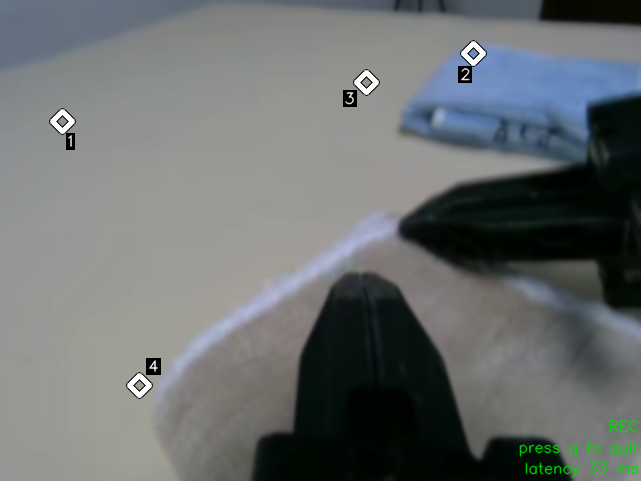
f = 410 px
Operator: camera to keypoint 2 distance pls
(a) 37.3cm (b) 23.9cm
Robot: a
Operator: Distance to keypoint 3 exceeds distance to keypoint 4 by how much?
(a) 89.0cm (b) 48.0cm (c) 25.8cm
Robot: c
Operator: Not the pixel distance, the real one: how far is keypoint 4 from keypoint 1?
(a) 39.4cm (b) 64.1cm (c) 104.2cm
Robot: a
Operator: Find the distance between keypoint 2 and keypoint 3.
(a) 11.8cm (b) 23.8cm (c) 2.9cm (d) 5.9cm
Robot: a
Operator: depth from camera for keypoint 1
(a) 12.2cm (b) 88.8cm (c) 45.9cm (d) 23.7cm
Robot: c
